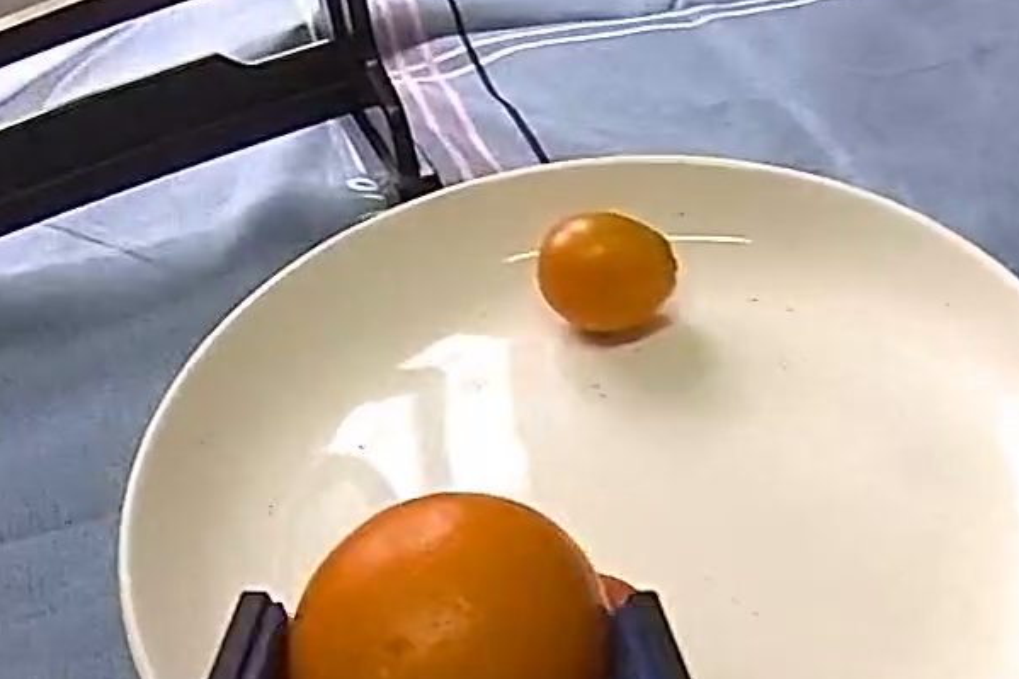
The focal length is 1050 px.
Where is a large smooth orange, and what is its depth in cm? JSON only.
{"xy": [455, 632], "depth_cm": 10.6}
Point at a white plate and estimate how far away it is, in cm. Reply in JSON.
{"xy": [870, 479], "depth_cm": 26.6}
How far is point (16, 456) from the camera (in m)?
0.33
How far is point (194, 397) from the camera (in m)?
0.29
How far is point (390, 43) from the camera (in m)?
0.52
